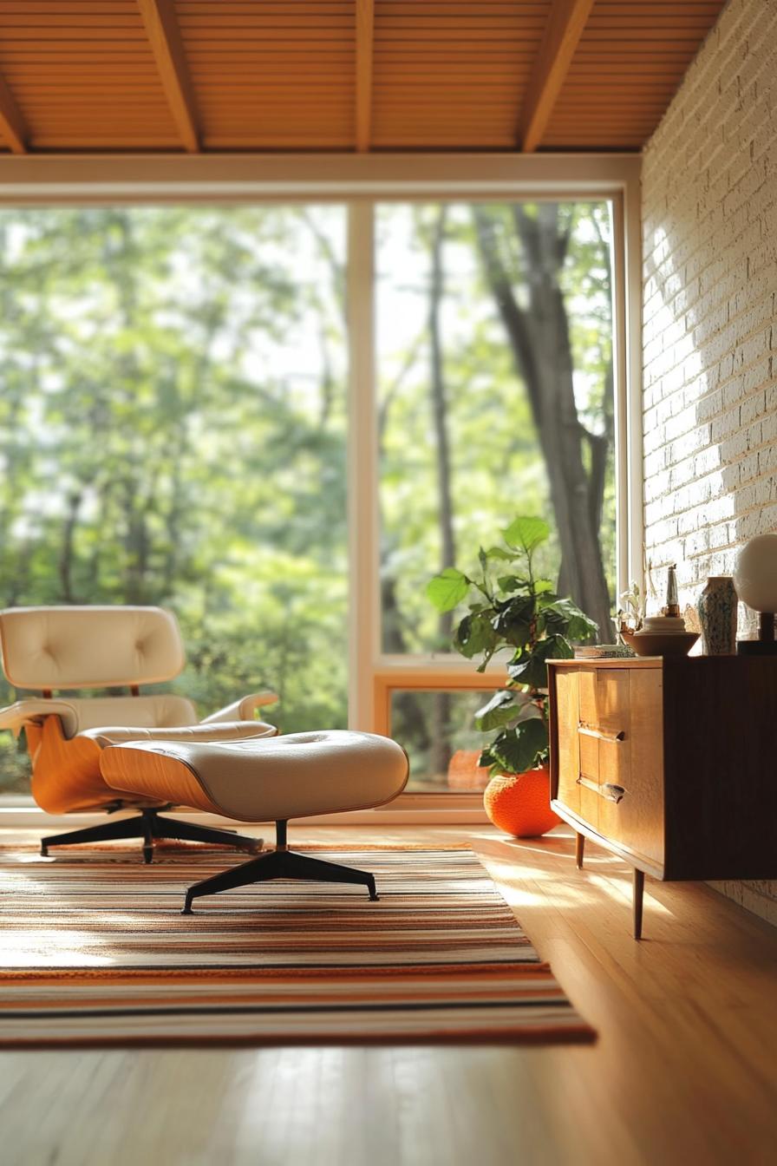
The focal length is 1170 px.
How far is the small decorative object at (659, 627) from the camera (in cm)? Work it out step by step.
Edges: (670, 565), (670, 657)
True size ≈ 21.7 cm
Size in pixels = 657 − 565 = 92 px
Distance from the camera = focal length × true size ÷ size in pixels = 1170 × 21.7 ÷ 92 = 276.0 cm
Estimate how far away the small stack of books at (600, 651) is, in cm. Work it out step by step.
Edges: (574, 653), (634, 653)
True size ≈ 17.1 cm
Size in pixels = 634 − 574 = 60 px
Distance from the camera = focal length × true size ÷ size in pixels = 1170 × 17.1 ÷ 60 = 333.4 cm
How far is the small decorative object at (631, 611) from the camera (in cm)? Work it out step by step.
Edges: (634, 582), (632, 632)
True size ≈ 14.8 cm
Size in pixels = √((634 − 632)² + (632 − 582)²) = 50 px
Distance from the camera = focal length × true size ÷ size in pixels = 1170 × 14.8 ÷ 50 = 346.3 cm
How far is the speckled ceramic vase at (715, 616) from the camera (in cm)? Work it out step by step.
Edges: (717, 576), (717, 655)
True size ≈ 19.0 cm
Size in pixels = 655 − 576 = 79 px
Distance from the camera = focal length × true size ÷ size in pixels = 1170 × 19.0 ÷ 79 = 281.4 cm
